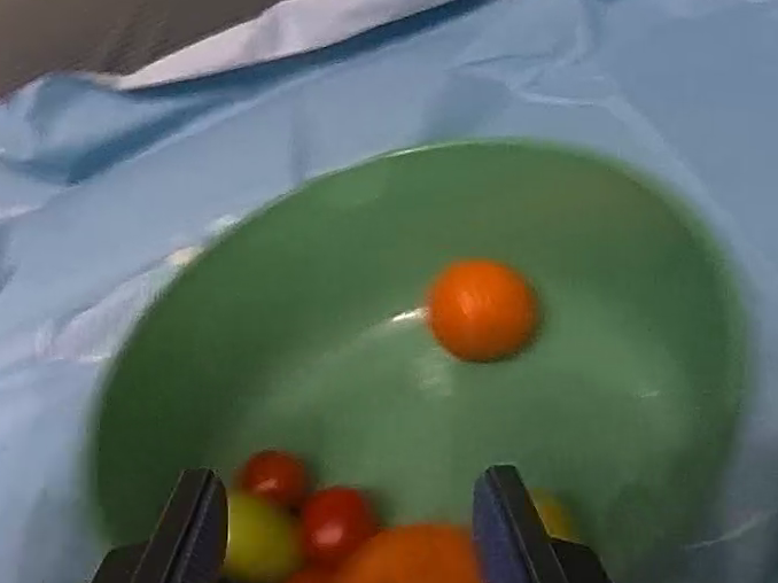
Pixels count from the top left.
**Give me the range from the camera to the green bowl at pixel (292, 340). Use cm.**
About 29.4 cm.

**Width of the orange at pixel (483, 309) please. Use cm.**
I'd estimate 4.2 cm.

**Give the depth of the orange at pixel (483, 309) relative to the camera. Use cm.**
It's 26.1 cm away.

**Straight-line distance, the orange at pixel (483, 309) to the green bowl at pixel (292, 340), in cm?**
That's roughly 8.2 cm.

